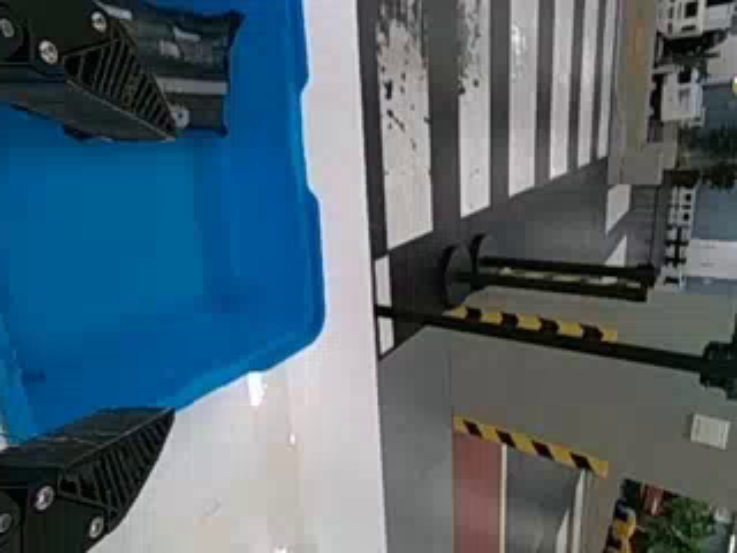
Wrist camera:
Along the optical axis, the point at (388, 337) is offset behind the point at (120, 164) by 1.8 m.
In this image, the depth of the point at (643, 49) is roughly 6.5 m.
The z-distance from the camera to the point at (613, 473) is 2.4 m.
The z-distance from the camera to the point at (429, 422) is 2.6 m.
Looking through the camera, the point at (556, 247) is about 4.4 m away.
Relative to the camera, the point at (346, 514) sits at a depth of 0.6 m.
